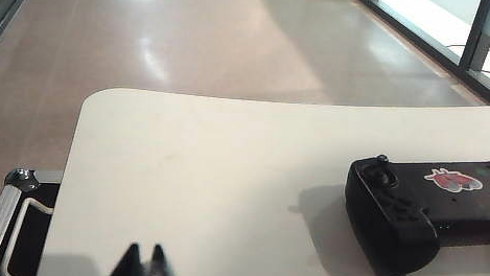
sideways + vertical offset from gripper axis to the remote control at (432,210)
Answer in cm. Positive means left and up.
[-21.5, -22.3]
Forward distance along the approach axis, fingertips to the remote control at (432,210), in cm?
23.8
